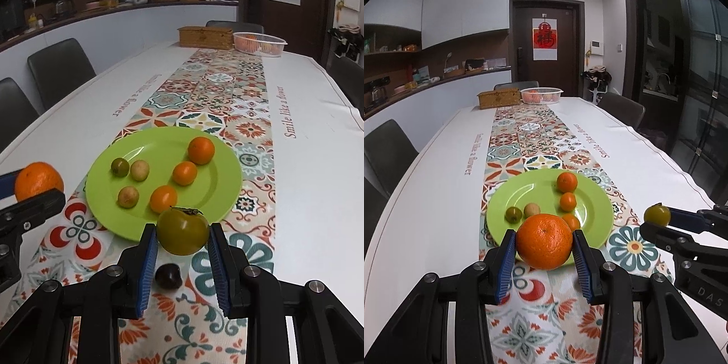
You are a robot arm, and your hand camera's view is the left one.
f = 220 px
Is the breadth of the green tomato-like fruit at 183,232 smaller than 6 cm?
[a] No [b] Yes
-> [b]
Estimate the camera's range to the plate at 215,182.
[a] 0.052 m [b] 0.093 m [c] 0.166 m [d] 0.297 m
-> [d]
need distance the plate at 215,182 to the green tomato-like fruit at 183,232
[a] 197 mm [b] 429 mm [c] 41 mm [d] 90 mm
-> [a]
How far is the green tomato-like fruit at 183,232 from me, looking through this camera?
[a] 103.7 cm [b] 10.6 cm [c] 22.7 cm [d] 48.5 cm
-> [b]
